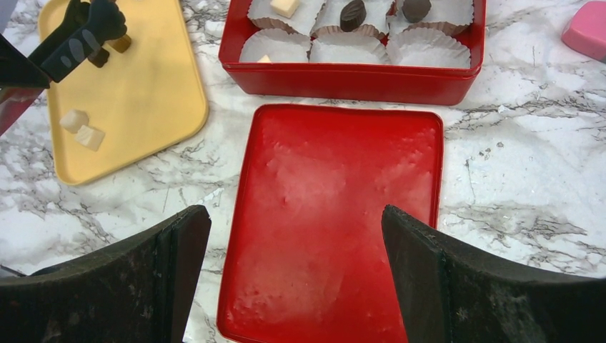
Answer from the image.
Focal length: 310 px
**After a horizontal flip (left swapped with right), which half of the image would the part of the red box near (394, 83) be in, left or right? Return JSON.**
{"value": "left"}

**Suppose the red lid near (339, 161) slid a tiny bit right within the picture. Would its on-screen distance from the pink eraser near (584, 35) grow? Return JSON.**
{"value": "no"}

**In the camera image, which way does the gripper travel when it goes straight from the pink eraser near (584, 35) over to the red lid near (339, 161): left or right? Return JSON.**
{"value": "left"}

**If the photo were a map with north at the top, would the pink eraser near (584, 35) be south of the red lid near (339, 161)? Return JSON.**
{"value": "no"}

